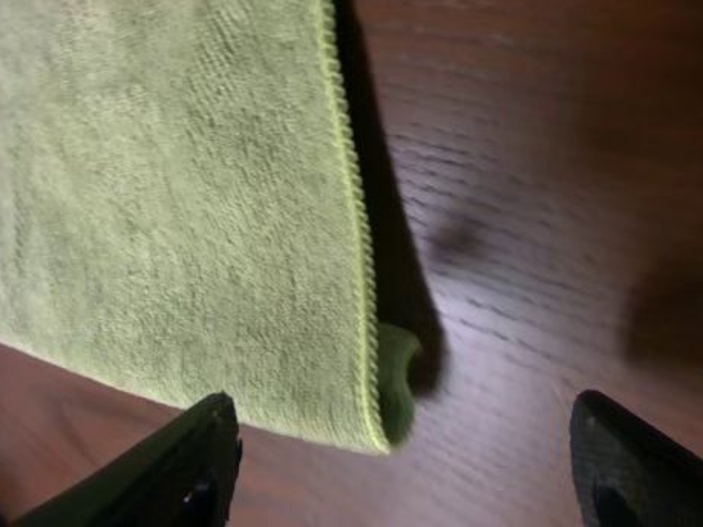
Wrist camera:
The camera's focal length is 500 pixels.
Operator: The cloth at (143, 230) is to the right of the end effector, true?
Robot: No.
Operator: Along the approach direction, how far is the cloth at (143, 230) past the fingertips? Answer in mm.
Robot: Approx. 76 mm.
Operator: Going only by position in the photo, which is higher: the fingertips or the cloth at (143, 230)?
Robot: The cloth at (143, 230).
